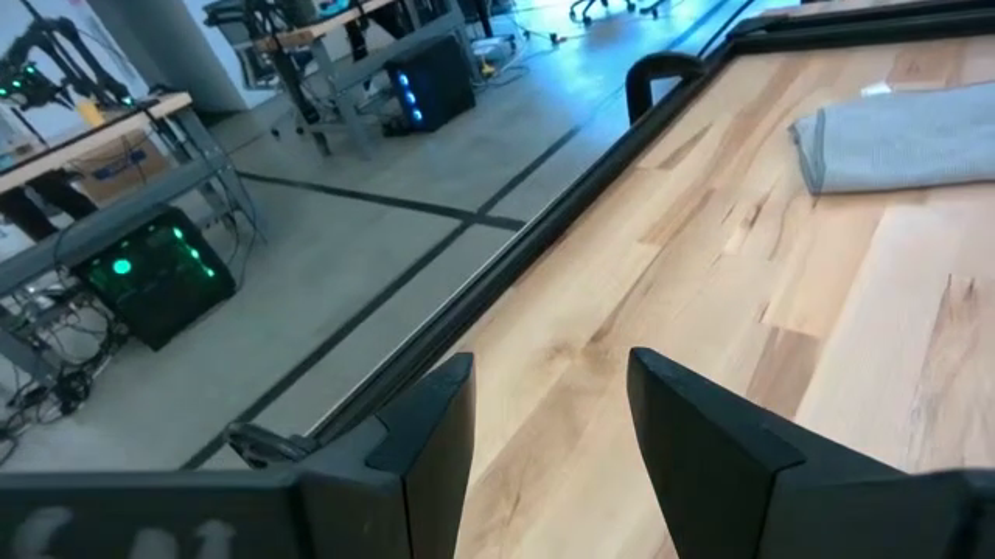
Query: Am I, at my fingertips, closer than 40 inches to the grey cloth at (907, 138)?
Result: Yep
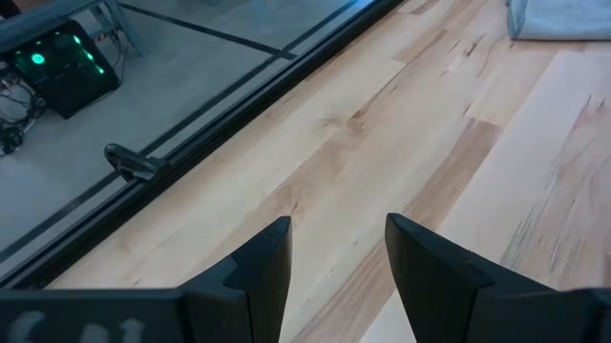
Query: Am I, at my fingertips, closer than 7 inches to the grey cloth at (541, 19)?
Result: Nope
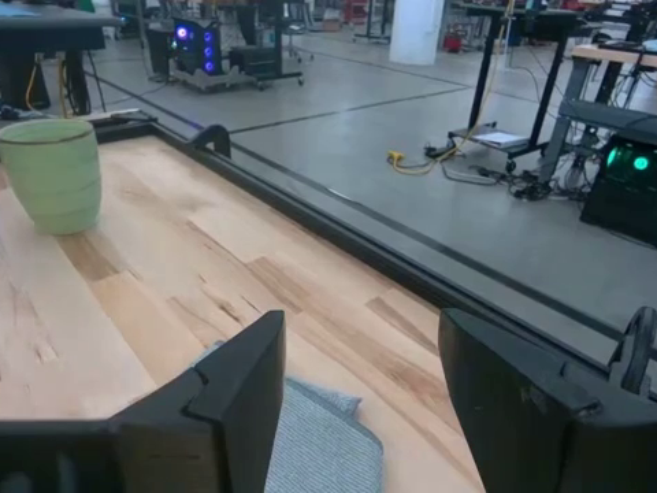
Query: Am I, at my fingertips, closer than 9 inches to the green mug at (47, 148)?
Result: Nope
